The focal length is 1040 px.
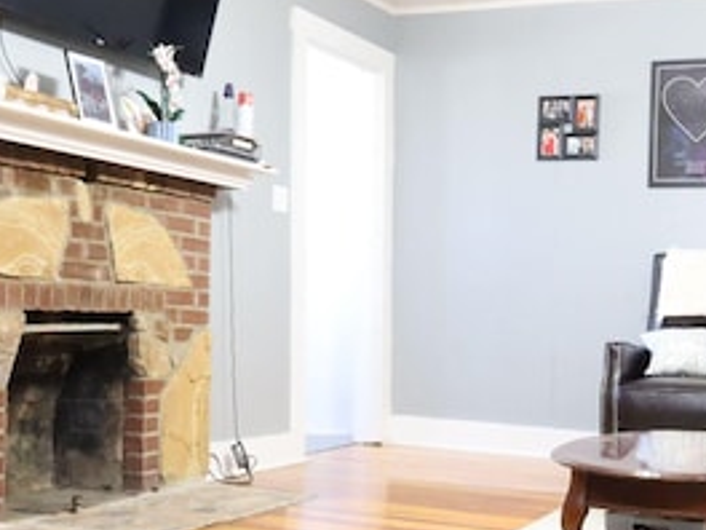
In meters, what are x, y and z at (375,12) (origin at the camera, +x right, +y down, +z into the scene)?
(0.14, -1.36, 5.73)

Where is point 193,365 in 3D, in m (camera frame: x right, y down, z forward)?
(-0.63, 0.41, 4.27)

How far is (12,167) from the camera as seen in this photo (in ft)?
11.5

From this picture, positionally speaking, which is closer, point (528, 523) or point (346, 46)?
point (528, 523)

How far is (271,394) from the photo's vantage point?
4.85 m

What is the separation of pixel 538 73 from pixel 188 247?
2266 mm

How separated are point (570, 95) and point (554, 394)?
1.58m

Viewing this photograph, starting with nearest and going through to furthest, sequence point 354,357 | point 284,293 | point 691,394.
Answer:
point 691,394 < point 284,293 < point 354,357

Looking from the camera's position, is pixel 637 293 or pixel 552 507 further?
pixel 637 293

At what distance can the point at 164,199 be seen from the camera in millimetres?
4182

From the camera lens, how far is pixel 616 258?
17.3 ft

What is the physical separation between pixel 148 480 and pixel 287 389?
1.06 metres

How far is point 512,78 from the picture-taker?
18.4 ft

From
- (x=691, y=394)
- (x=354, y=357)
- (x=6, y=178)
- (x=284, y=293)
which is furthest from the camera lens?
(x=354, y=357)

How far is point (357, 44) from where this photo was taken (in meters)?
5.54

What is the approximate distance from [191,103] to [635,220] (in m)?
2.30

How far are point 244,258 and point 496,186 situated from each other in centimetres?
158

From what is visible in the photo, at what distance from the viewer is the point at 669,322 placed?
484 cm

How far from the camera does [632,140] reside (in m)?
5.29

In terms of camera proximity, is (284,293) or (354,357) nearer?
(284,293)

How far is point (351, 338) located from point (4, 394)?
2.72m

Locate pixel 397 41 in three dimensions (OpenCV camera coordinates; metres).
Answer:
(0.26, -1.25, 5.91)

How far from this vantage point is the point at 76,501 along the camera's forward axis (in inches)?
148
